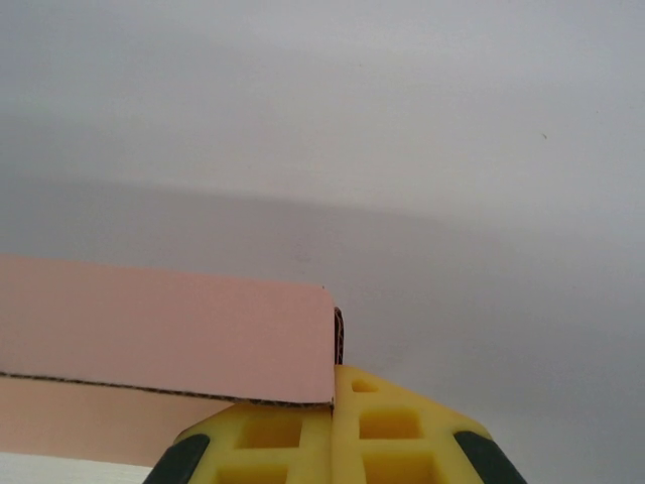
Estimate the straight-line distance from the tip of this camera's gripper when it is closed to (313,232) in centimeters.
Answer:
12.4

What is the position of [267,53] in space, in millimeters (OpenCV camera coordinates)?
(-36, -118, 248)

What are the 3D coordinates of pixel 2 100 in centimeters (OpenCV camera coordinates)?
(-19.4, -8.5, 23.4)

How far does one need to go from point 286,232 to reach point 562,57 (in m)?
0.211

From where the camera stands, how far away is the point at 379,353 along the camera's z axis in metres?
0.191

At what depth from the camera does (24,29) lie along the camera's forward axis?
9.90 inches

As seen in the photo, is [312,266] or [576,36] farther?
[576,36]

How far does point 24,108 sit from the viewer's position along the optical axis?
0.233 m

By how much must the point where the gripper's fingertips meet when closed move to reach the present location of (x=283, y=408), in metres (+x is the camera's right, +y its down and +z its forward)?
(-0.009, -0.004, -0.021)

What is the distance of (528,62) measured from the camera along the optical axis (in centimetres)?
24.9

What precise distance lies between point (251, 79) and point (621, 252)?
233 mm

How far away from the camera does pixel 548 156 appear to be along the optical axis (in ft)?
0.746

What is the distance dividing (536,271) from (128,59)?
0.889 feet

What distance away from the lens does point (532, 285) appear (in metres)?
0.203

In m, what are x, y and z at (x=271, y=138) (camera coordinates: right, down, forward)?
(-0.031, -0.059, 0.228)

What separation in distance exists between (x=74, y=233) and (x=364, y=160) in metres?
0.163

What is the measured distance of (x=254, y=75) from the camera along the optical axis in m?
0.243

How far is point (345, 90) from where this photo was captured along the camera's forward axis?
24.0 centimetres

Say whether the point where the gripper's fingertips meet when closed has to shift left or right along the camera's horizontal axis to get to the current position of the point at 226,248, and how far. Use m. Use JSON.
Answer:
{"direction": "left", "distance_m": 0.053}

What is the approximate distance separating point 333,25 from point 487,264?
180mm

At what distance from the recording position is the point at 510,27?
25.8cm

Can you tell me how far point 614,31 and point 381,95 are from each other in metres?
0.166

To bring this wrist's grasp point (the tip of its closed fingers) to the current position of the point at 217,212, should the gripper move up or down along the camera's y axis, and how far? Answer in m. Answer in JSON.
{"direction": "up", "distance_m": 0.051}
